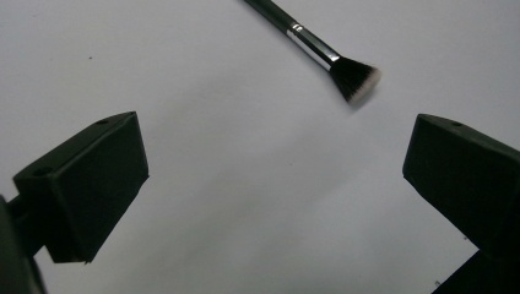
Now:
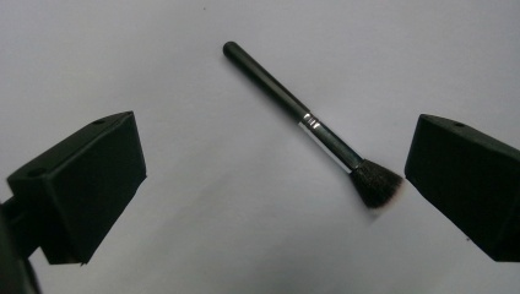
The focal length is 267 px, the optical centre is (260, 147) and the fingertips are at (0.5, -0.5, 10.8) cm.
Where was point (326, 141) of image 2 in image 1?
[309, 43]
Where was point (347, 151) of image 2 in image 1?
[325, 48]
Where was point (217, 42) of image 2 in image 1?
out of view
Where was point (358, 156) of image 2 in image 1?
[336, 53]
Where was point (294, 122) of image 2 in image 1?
[282, 32]
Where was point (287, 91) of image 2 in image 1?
[277, 6]
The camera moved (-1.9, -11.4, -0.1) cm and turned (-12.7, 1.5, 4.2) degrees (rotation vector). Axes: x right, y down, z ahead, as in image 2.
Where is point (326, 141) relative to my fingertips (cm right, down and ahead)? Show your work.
Match in image 1: (309, 43)
Lens distortion: small
With the camera's turn undone = (309, 43) rotated by (12.7, -1.5, -4.2) degrees = (296, -36)
Parallax in y = -36 - 141 = -177 px
Pixels from centre = -36 - 147 = -183 px
Depth = (focal length × move down - pixels from centre × move ahead) / parallax = (267 × (-11.4) - (-183) × (-0.1)) / (-177) = (-3043.8 - 18.3) / (-177) = -3062.1 / (-177) = 17.3 cm
Right of the camera = (x - centre x) × depth / focal length = (326 - 260) × 17.3 / 267 = 4.3 cm
Down from the camera = (y - centre y) × depth / focal length = (141 - 147) × 17.3 / 267 = -0.4 cm
From the fingertips = (right, down, depth) - fingertips = (4.3, -0.4, 17.3) - (0.5, -0.5, 10.8) = (3.8, 0.1, 6.5) cm
Is that point where the fingertips would close? no
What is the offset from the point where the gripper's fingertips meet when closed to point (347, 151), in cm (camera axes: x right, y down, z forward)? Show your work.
Match in image 1: (325, 48)
Lens distortion: small
With the camera's turn undone = (325, 48) rotated by (12.7, -1.5, -4.2) degrees = (314, -31)
Parallax in y = -31 - 151 = -182 px
Pixels from centre = -31 - 147 = -178 px
Depth = (focal length × move down - pixels from centre × move ahead) / parallax = (267 × (-11.4) - (-178) × (-0.1)) / (-182) = (-3043.8 - 17.8) / (-182) = -3061.6 / (-182) = 16.8 cm
Right of the camera = (x - centre x) × depth / focal length = (347 - 260) × 16.8 / 267 = 5.5 cm
Down from the camera = (y - centre y) × depth / focal length = (151 - 147) × 16.8 / 267 = 0.3 cm
From the fingertips = (right, down, depth) - fingertips = (5.5, 0.3, 16.8) - (0.5, -0.5, 10.8) = (5.0, 0.8, 6.0) cm
Is that point where the fingertips would close? no
